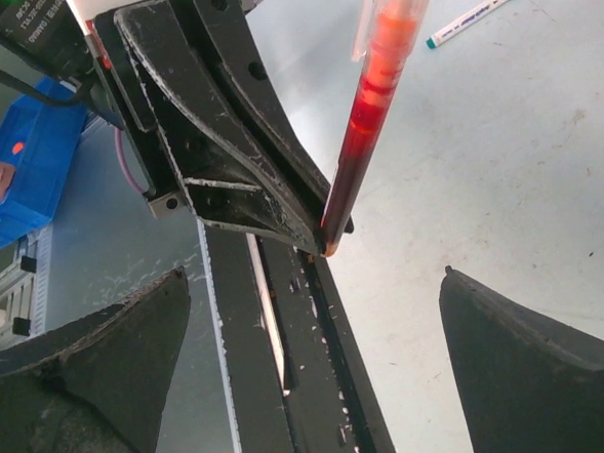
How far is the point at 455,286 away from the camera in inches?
5.15

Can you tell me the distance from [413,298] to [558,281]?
117 millimetres

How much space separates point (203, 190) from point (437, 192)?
0.882 feet

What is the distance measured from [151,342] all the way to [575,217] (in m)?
0.345

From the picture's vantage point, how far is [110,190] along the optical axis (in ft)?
2.487

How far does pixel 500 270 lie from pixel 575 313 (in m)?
0.063

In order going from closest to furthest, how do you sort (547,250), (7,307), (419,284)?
(547,250)
(419,284)
(7,307)

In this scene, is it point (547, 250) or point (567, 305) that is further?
point (547, 250)

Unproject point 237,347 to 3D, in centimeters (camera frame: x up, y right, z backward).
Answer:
(-13.0, -6.9, -47.7)

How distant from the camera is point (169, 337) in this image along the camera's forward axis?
0.129 meters

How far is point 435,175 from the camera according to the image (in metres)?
0.428

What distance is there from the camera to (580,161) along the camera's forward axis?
35.5cm

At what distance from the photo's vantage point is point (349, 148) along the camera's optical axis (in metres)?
0.130

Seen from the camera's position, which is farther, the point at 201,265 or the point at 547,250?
the point at 201,265

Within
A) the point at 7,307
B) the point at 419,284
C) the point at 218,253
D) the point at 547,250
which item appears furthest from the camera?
the point at 7,307

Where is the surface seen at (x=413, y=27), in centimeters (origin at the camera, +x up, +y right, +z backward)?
(4.5, 2.5, -9.8)

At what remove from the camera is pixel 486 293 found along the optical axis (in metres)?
0.115

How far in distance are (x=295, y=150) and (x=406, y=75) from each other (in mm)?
363

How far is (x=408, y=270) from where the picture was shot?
1.333ft

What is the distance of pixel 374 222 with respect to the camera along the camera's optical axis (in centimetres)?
44.6

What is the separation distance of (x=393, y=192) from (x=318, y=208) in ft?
0.926

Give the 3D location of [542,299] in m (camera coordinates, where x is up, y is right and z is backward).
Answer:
(-0.057, 0.187, -0.334)

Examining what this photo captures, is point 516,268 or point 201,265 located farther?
point 201,265
